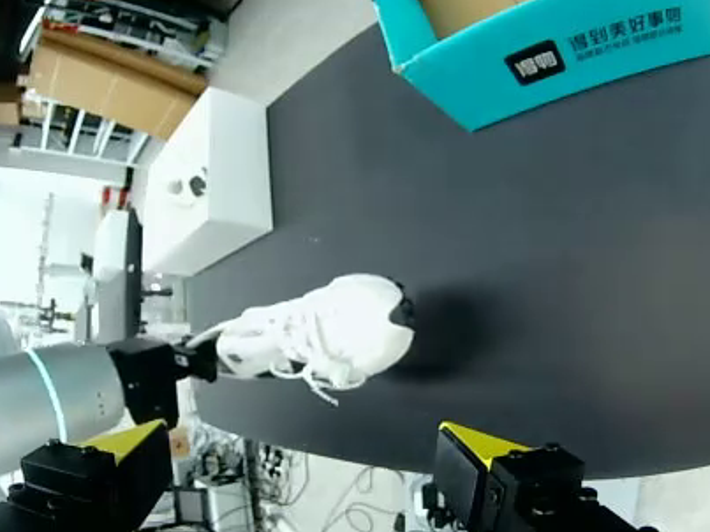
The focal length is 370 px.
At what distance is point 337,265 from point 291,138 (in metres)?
0.288

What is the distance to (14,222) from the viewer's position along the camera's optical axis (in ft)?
10.756

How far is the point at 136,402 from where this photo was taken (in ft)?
1.008

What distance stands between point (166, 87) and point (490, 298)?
3.650m

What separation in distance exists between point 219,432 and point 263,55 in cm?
267.7

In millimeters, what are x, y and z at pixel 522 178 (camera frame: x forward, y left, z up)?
(388, -192, 101)

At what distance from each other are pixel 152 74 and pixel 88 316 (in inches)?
90.86

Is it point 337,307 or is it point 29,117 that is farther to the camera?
point 29,117

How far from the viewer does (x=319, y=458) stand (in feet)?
5.151

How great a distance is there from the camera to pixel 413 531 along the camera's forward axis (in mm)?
1057

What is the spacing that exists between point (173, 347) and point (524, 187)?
0.431m

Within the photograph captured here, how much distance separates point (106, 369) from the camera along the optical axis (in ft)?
0.882

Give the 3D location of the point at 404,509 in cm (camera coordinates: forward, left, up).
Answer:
(123.1, -22.4, -94.4)

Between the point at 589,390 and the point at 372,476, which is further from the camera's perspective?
the point at 372,476

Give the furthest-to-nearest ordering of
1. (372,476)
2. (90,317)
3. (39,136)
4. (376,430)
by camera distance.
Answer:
(39,136) → (90,317) → (372,476) → (376,430)

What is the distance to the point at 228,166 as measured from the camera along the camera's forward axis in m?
0.646

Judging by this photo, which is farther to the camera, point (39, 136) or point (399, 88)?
point (39, 136)

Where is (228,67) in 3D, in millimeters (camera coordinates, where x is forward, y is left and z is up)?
(2859, 1062, 1798)

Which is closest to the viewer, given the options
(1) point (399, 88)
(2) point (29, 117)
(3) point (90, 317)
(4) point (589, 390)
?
(4) point (589, 390)

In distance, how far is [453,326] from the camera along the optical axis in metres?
0.428

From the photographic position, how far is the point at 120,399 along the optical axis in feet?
0.897

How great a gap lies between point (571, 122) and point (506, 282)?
20.1 centimetres

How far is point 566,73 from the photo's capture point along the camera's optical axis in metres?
0.309
